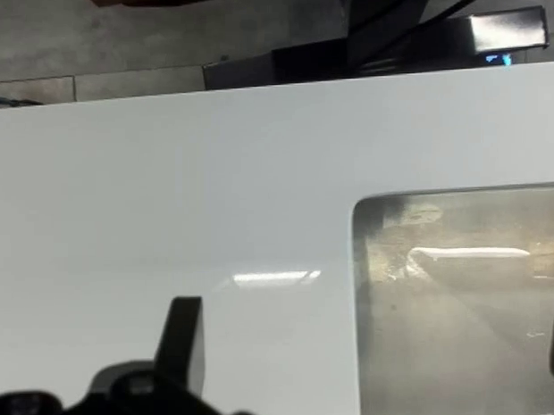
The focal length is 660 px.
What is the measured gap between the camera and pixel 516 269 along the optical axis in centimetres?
65.3

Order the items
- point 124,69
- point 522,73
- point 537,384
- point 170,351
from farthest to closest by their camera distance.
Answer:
point 124,69 > point 537,384 > point 522,73 > point 170,351

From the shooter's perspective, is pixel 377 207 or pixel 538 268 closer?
pixel 377 207

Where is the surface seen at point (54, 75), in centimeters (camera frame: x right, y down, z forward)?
(-48.5, -28.8, 143.4)

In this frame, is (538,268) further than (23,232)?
Yes

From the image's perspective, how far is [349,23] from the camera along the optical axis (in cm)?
97.9

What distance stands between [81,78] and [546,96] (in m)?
1.157

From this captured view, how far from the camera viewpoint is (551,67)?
468 millimetres

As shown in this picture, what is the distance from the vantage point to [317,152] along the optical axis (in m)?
0.483

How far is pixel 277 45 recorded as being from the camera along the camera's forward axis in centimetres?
138.3

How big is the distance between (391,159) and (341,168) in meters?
0.036

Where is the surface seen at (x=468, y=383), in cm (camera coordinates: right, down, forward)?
(19.2, 17.7, 65.6)

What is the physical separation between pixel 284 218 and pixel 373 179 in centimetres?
7.1

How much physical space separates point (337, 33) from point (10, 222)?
39.19 inches

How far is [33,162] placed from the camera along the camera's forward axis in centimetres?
50.5

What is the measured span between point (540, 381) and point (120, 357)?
0.415m

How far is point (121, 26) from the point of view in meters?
1.419

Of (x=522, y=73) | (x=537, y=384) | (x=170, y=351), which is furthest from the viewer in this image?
(x=537, y=384)

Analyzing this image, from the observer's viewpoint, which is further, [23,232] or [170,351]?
[23,232]

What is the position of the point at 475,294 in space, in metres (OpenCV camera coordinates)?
(0.198, 0.088, 0.656)

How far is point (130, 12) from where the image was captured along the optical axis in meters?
1.417

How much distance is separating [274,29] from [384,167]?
0.970 metres

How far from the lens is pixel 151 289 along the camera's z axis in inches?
19.52
